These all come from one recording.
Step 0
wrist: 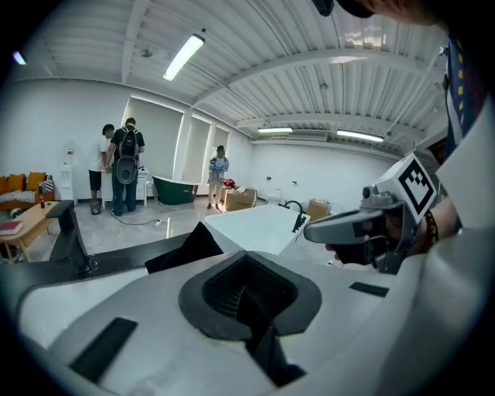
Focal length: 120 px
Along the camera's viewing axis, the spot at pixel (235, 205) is 3.23 m out.
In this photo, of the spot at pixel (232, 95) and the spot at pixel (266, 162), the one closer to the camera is the spot at pixel (232, 95).
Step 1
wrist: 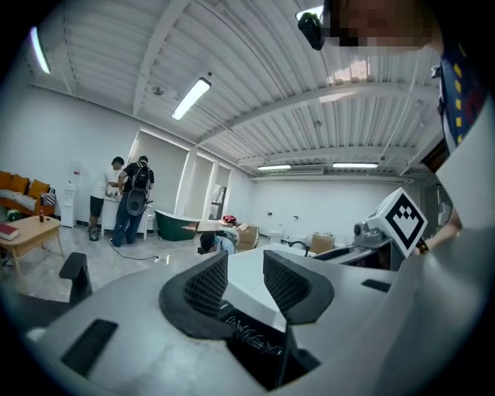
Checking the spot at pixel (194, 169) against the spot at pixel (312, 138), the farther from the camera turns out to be the spot at pixel (194, 169).
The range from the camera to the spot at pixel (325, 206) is 3.72 m.
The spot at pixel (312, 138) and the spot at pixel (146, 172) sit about 3.67 m from each other.
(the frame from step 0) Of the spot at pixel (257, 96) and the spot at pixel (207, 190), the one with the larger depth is the spot at pixel (207, 190).
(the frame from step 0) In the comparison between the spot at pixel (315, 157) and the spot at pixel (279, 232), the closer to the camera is the spot at pixel (279, 232).
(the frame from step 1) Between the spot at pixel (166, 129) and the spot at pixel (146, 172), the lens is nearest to the spot at pixel (146, 172).
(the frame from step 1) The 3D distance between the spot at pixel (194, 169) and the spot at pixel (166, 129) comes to 1.47 m.
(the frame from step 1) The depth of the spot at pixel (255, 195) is 5.58 m.
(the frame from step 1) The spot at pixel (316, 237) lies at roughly 3.18 m from the camera.
